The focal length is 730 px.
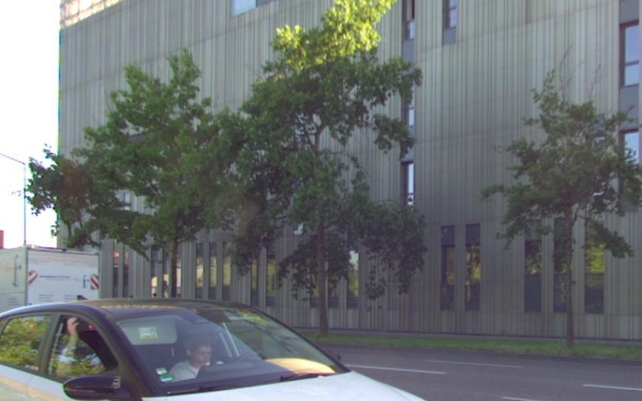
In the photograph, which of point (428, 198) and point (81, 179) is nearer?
point (428, 198)

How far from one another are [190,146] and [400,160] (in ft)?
29.6

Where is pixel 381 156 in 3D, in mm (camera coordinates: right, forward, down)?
(2886, 35104, -1987)

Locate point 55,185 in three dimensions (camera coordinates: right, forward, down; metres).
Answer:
(-13.82, 39.91, -0.67)

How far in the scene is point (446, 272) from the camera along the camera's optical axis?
32.4 metres

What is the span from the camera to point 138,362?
19.7 ft

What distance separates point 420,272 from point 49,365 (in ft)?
79.7

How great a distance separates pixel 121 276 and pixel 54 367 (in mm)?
46472

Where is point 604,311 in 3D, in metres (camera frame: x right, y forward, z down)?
(10.60, 26.48, 3.99)

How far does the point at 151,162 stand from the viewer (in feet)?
115

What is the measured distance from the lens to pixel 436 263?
3221 cm

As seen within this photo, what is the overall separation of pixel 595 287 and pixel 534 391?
56.1ft

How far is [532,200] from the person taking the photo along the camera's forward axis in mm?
20774

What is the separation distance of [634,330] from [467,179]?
9503 mm

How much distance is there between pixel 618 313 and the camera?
26104 mm

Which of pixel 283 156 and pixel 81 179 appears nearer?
pixel 283 156

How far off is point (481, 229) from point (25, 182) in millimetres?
25016

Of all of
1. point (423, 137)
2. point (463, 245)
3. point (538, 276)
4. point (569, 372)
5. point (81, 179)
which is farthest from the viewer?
point (81, 179)

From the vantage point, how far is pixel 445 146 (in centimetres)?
3251

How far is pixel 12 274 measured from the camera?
2254 centimetres

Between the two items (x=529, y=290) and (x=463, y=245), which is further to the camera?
(x=463, y=245)

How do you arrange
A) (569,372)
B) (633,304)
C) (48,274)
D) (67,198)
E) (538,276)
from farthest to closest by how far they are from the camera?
(67,198) > (538,276) > (633,304) > (48,274) > (569,372)

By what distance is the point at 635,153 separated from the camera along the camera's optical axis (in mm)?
22137
